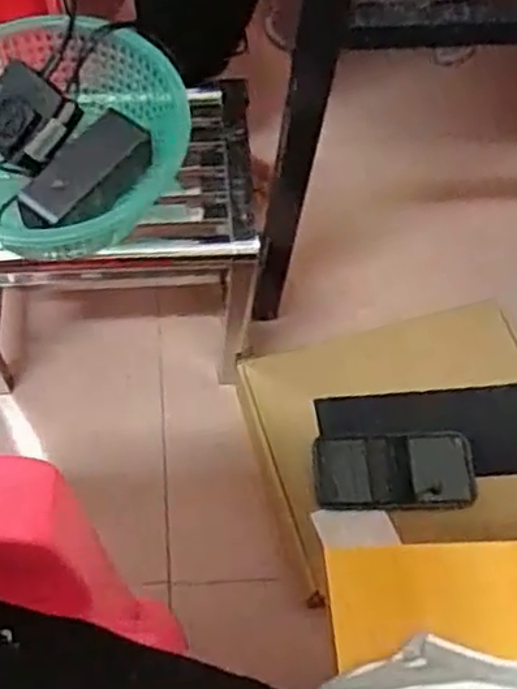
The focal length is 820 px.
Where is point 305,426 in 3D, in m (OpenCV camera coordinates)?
(0.049, 0.091, 0.940)

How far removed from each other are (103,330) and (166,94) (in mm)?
375

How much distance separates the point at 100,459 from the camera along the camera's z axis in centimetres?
100.7

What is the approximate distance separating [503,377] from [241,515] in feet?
1.11

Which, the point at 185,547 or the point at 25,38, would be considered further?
the point at 185,547

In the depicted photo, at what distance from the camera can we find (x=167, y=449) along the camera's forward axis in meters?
1.01

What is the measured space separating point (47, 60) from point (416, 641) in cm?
59.4

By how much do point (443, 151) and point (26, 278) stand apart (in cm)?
62.0

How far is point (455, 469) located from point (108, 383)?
0.42 metres

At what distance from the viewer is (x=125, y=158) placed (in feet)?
2.36

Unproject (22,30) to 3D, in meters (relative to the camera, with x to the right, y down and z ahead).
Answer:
(-0.220, -0.293, 0.729)

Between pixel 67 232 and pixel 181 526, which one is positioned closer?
pixel 67 232

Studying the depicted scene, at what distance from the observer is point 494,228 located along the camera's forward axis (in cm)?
115.0

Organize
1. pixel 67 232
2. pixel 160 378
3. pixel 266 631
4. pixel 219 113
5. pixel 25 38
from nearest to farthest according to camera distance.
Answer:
1. pixel 67 232
2. pixel 25 38
3. pixel 219 113
4. pixel 266 631
5. pixel 160 378

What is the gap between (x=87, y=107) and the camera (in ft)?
2.62

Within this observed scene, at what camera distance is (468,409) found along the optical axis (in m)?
0.95

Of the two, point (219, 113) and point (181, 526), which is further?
point (181, 526)

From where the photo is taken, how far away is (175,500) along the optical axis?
99.0 centimetres

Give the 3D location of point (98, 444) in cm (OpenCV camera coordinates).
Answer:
(-20.2, 12.4, 101.3)

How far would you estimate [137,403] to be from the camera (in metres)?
1.03

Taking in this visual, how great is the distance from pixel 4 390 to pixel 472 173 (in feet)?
2.34

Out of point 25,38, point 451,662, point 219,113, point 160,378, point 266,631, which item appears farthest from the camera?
point 160,378

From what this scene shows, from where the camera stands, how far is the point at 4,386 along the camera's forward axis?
0.98 m
